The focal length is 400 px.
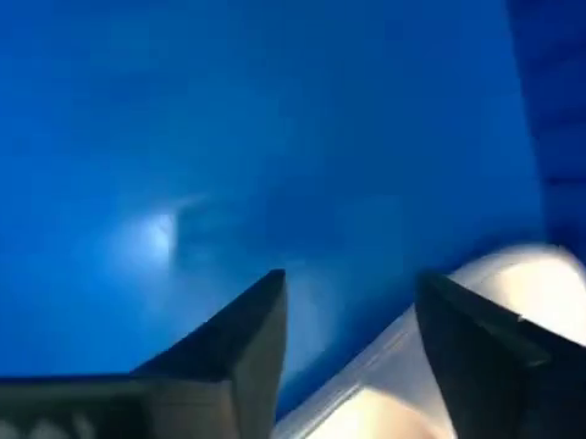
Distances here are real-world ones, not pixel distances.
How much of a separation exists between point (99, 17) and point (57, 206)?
9.2cm

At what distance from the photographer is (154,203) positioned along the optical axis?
20.5 cm

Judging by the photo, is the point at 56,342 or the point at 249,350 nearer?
the point at 249,350

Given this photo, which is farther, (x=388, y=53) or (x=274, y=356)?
(x=388, y=53)

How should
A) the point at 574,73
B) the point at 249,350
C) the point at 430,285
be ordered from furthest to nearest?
the point at 574,73 → the point at 430,285 → the point at 249,350

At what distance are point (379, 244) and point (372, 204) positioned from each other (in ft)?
0.07

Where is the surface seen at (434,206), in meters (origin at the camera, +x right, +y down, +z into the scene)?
(0.080, -0.007, 0.220)

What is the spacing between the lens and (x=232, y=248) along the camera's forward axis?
211mm

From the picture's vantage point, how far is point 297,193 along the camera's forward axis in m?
0.21

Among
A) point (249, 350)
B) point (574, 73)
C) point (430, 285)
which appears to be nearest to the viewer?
point (249, 350)

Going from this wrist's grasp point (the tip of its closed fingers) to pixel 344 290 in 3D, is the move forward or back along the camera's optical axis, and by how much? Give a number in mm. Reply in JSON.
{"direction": "forward", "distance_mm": 110}

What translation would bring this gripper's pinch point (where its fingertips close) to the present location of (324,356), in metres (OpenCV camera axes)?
(-0.002, 0.056, 0.109)

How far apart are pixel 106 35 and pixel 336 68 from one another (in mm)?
112

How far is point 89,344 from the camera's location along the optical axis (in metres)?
0.21

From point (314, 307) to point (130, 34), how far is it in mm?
164

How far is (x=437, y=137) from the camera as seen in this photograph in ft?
0.71

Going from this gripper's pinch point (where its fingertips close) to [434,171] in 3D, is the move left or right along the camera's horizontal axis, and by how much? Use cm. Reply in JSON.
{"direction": "right", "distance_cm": 6.0}

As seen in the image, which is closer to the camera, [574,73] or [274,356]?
[274,356]

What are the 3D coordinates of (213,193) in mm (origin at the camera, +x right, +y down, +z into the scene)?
(-40, -13, 208)

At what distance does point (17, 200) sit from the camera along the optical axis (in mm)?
200

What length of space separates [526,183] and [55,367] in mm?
269

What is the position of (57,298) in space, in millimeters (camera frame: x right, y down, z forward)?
(-115, 39, 205)

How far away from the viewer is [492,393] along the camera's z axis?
6.8cm

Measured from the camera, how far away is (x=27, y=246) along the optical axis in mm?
202

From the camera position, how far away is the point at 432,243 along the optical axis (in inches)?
8.72

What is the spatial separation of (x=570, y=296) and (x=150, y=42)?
0.809 ft

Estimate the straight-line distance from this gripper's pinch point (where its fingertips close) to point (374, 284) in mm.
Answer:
117
